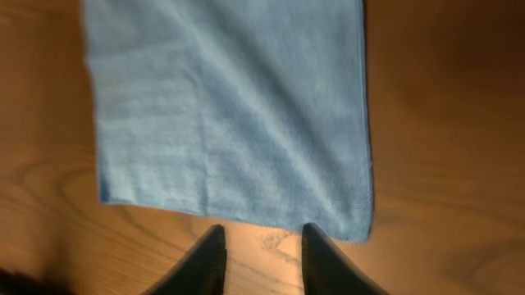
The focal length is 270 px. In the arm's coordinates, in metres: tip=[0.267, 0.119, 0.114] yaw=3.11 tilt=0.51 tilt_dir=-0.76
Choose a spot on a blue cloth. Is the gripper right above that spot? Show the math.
Blue cloth: at (228, 76)
Going straight down, the gripper lands at: (321, 176)
Error right in the image ≈ -0.084 m
Error up in the image ≈ 0.081 m
Image right, in the arm's axes = (cos(yaw), sin(yaw)) = (cos(3.11), sin(3.11)) = (-1.000, 0.032)
Image up, in the arm's axes = (-sin(yaw), cos(yaw)) = (-0.032, -1.000)
Move = error right * image right + error up * image up = -0.084 * (-1.000, 0.032) + 0.081 * (-0.032, -1.000) = (0.081, -0.084) m
New position = tip + move = (0.267, 0.119) + (0.081, -0.084) = (0.348, 0.035) m
Length of the move = sqrt(0.081^2 + (-0.084)^2) = 0.117 m
Lined up (within 0.02 m)? 0.117 >= 0.02, so no
